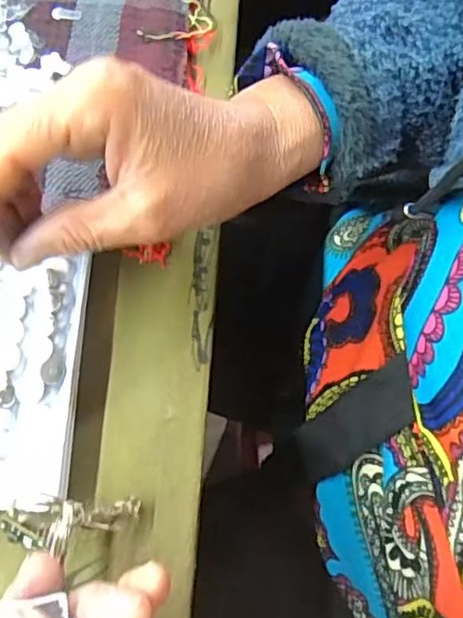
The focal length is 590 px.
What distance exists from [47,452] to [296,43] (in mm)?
208

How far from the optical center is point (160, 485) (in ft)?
0.865

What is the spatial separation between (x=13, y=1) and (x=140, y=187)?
0.215 m

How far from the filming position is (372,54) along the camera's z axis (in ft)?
0.840

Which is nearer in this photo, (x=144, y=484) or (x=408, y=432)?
(x=144, y=484)

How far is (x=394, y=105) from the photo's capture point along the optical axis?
0.263 metres

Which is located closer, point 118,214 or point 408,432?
point 118,214

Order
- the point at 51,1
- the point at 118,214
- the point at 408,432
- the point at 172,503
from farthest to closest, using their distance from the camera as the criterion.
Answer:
the point at 51,1, the point at 408,432, the point at 172,503, the point at 118,214

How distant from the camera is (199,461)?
0.269 meters

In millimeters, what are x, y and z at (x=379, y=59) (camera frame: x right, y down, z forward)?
(65, -111, 257)

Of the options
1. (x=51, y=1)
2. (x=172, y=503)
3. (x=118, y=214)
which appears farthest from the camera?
(x=51, y=1)

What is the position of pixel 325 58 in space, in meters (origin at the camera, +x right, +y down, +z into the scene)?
(0.040, -0.108, 0.247)

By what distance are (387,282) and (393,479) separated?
0.359 feet

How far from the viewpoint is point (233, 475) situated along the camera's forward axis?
0.506m

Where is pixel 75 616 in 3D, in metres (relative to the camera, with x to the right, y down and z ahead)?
(-0.047, 0.091, 0.181)

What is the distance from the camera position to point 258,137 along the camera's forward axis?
0.770 ft

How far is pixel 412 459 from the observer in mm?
304

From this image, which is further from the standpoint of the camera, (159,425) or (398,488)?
(398,488)

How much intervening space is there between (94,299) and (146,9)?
0.629 ft

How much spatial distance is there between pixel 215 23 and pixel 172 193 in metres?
0.195

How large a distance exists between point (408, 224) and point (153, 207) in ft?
0.751

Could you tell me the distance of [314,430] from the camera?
0.356m

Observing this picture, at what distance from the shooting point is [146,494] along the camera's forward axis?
0.262 meters
